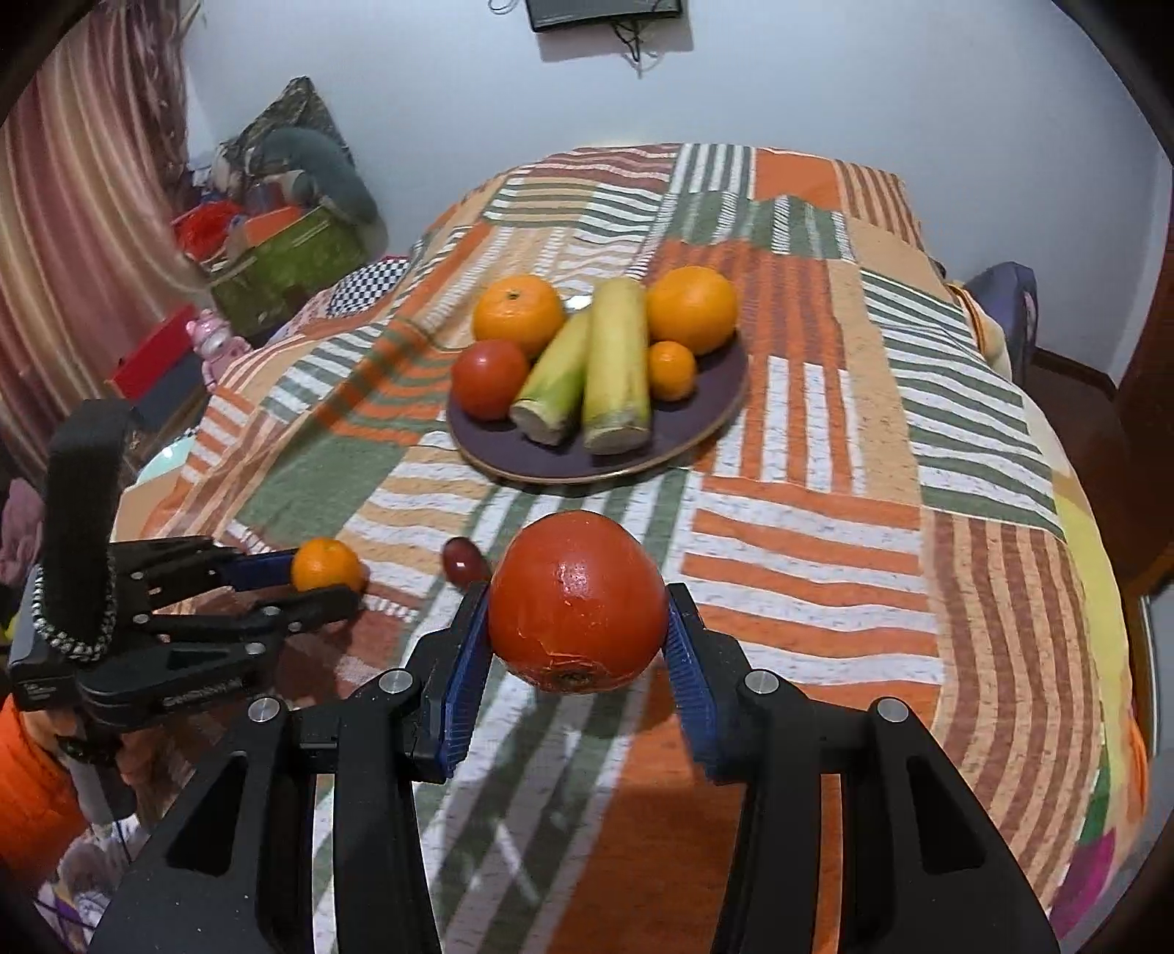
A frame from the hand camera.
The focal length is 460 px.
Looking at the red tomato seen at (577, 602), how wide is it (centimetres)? About 4.2cm, judging by the image.
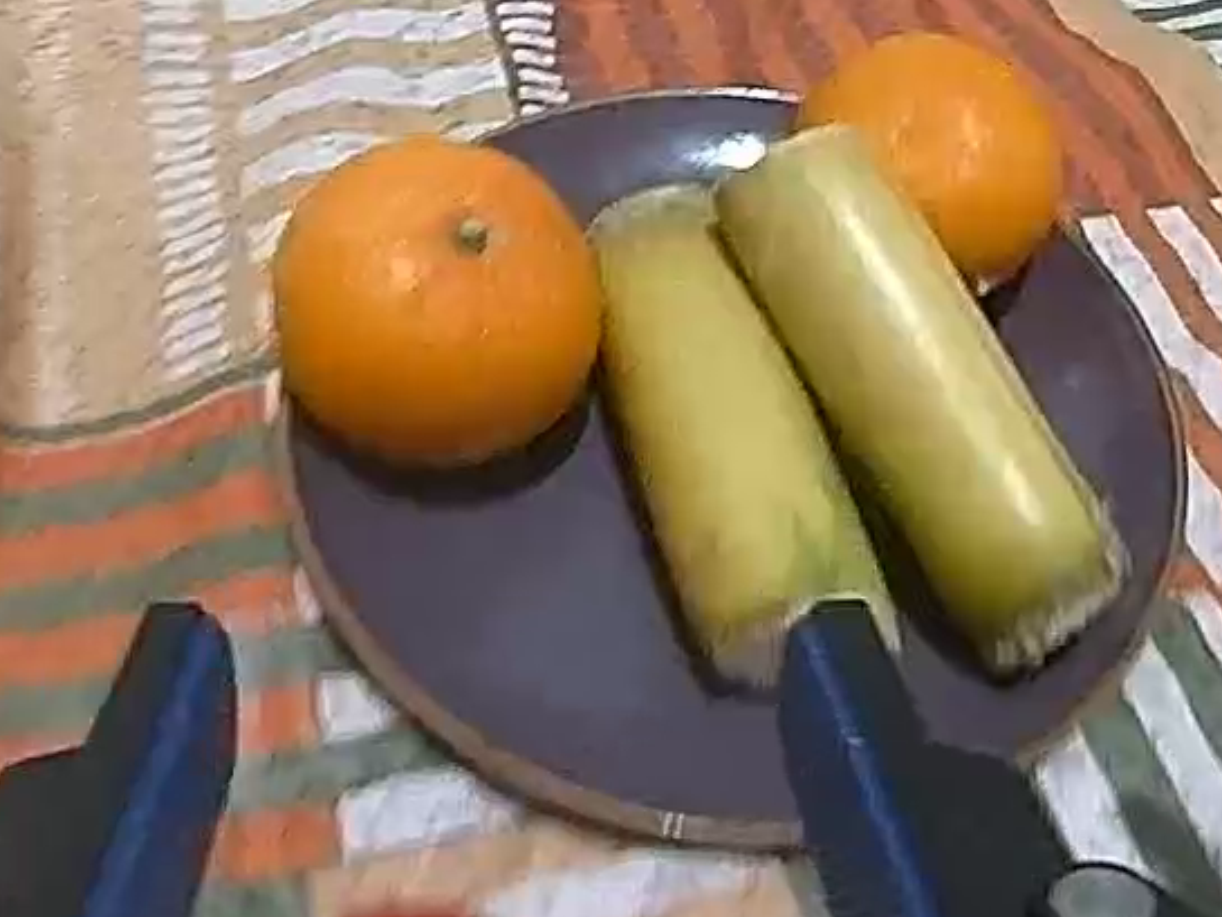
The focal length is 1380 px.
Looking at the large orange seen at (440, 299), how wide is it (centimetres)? About 6.4cm, judging by the image.
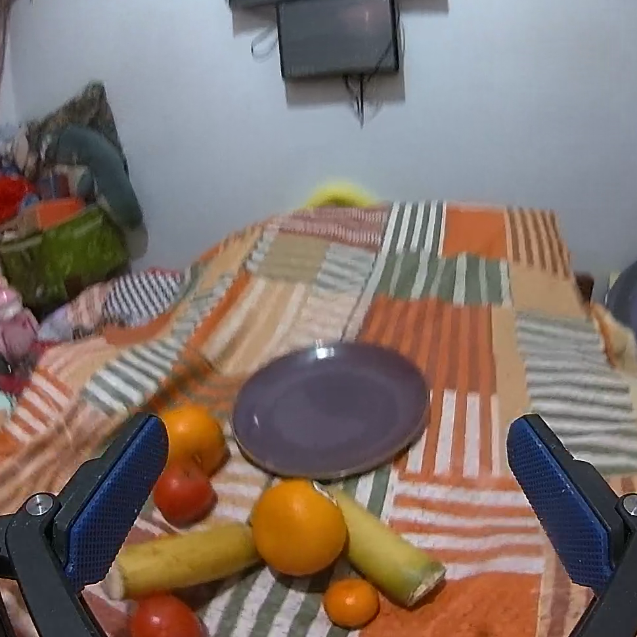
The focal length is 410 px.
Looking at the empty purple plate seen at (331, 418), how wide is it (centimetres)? About 19.3cm, judging by the image.
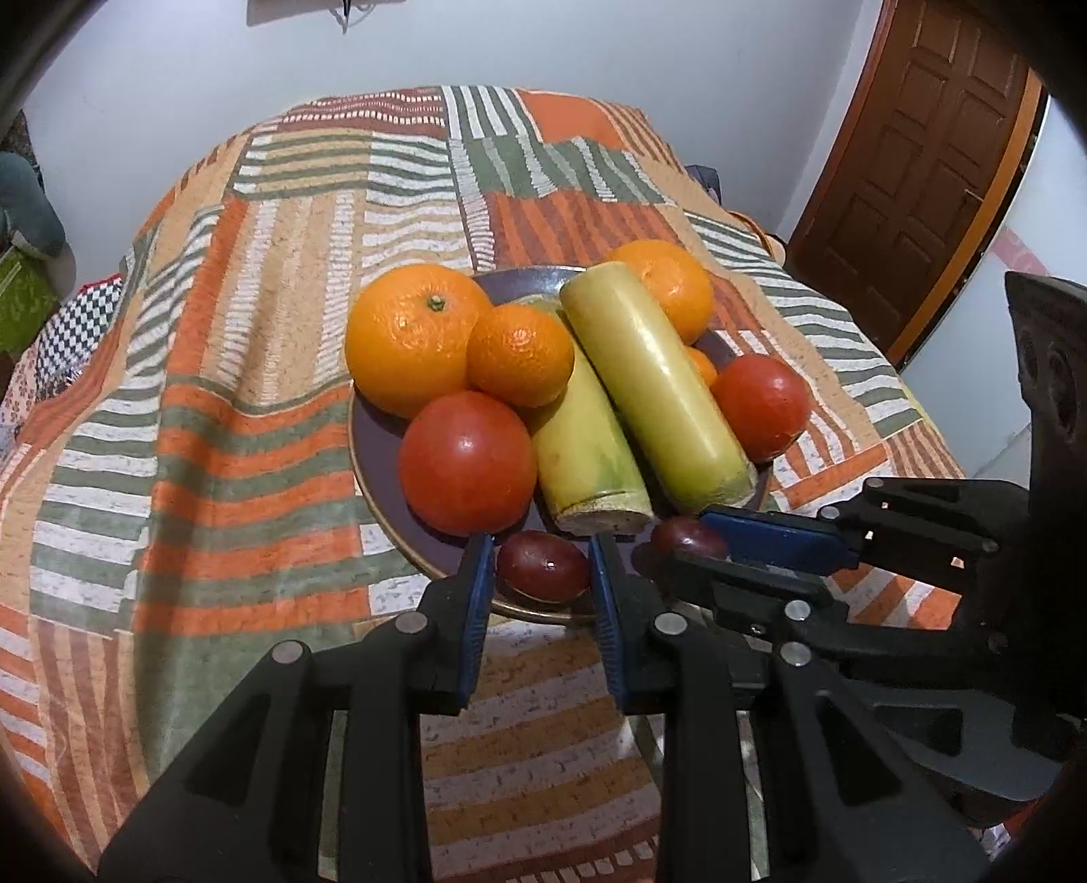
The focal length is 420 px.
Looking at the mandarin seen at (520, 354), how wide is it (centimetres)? About 3.6cm, judging by the image.
